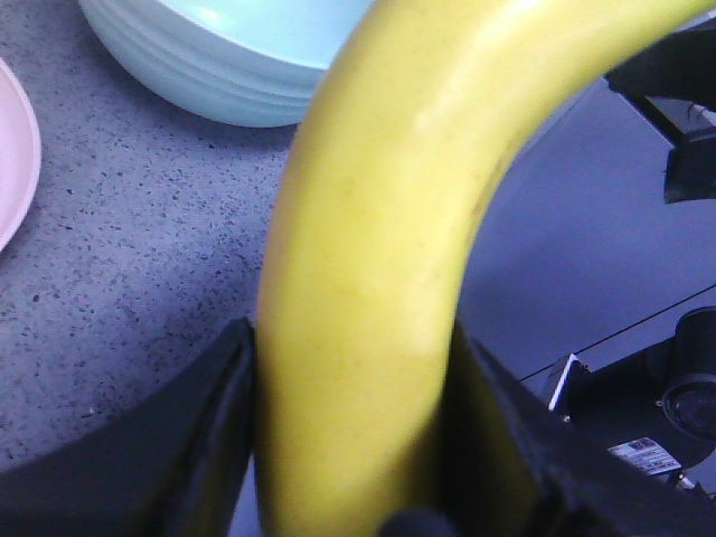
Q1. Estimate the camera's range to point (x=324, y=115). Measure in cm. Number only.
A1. 9.5

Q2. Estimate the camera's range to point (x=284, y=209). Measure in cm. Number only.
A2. 9.9

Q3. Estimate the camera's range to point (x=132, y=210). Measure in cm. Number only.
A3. 28.1

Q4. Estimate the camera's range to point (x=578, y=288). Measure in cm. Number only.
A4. 111.9

